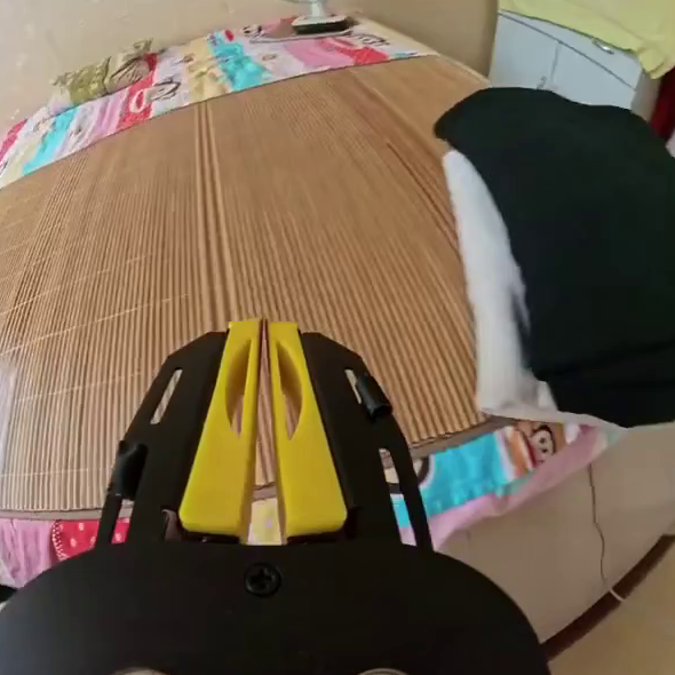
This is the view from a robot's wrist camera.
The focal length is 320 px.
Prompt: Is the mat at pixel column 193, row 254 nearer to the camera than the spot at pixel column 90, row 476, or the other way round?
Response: spot at pixel column 90, row 476

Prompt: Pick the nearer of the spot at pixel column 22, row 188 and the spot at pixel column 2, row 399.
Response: spot at pixel column 2, row 399

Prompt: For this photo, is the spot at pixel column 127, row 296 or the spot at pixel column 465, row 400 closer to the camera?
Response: spot at pixel column 465, row 400

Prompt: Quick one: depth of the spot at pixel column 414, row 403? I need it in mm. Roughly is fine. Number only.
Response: 338

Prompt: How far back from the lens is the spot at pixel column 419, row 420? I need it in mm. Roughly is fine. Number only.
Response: 331

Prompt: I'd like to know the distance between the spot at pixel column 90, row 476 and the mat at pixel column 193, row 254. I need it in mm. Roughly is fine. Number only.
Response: 335

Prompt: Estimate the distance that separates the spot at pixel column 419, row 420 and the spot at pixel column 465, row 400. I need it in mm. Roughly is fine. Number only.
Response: 57

